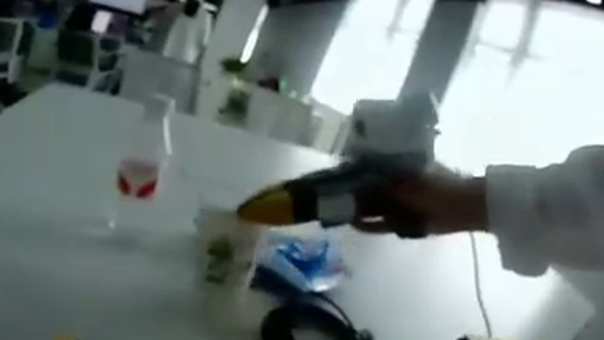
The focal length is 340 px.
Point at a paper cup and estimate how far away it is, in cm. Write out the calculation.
Pixel: (228, 240)
Edge pixels: (198, 242), (255, 256)
Apparent span = √((255 − 198)² + (256 − 242)²) = 59 px
Physical span ≈ 5.4 cm
Depth = focal length × physical span / apparent span = 340 × 5.4 / 59 = 31.1 cm
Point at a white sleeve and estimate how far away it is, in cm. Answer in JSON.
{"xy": [536, 216], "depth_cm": 24.2}
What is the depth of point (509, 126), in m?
2.14
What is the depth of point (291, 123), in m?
1.92
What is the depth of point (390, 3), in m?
3.41
